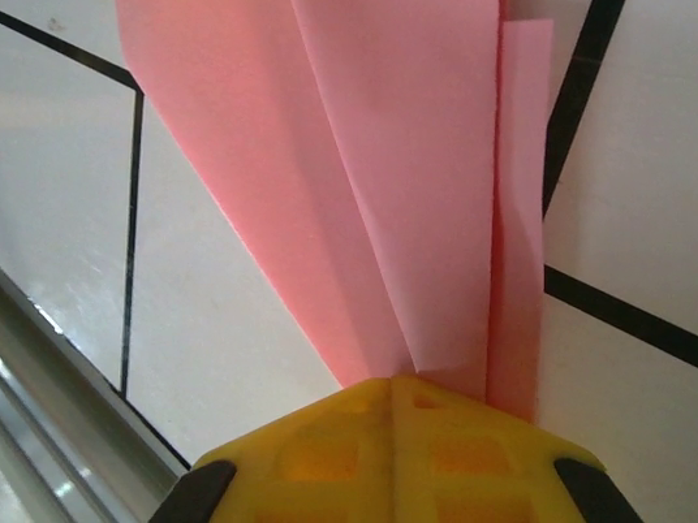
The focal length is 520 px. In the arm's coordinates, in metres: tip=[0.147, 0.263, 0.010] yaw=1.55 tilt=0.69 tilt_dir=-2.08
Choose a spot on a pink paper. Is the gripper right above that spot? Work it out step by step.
Pink paper: pixel (526, 40)
Going straight down, the gripper lands at: (399, 399)
Gap right in the picture ≈ 0.025 m
Gap up in the picture ≈ 0.061 m
Picture right, in the arm's axes = (cos(yaw), sin(yaw)) = (cos(1.55), sin(1.55)) = (0.021, 1.000)
Picture up, in the arm's axes = (-sin(yaw), cos(yaw)) = (-1.000, 0.021)
Move = gap right × picture right + gap up × picture up = 0.025 × (0.021, 1.000) + 0.061 × (-1.000, 0.021) = (-0.060, 0.026) m
New position = tip + move = (0.147, 0.263) + (-0.060, 0.026) = (0.087, 0.289) m
Distance to move = √((-0.060)² + 0.026²) = 0.065 m
Lined up (within 0.02 m)? 0.065 ≥ 0.02, so no
